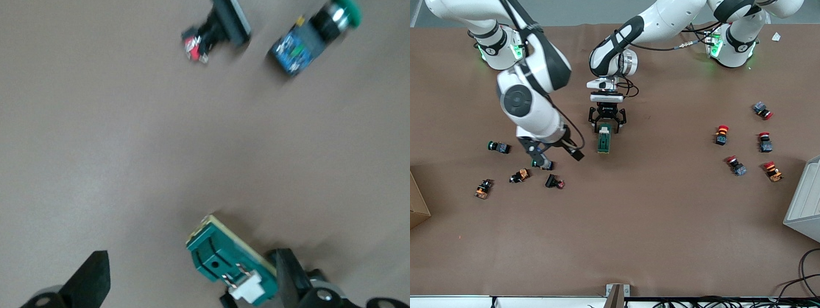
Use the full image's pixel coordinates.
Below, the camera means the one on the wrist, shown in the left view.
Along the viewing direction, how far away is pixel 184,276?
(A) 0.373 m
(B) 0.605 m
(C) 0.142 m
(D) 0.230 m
(A) 0.373 m
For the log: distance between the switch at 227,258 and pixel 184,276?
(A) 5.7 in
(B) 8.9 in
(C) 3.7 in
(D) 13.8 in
(C) 3.7 in
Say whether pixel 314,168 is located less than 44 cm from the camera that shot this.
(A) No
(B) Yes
(B) Yes
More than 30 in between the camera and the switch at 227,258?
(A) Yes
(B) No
(B) No
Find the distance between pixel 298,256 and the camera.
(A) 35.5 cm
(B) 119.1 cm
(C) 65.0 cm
(A) 35.5 cm
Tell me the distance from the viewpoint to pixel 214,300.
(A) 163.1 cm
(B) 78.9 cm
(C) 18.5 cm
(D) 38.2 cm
(D) 38.2 cm
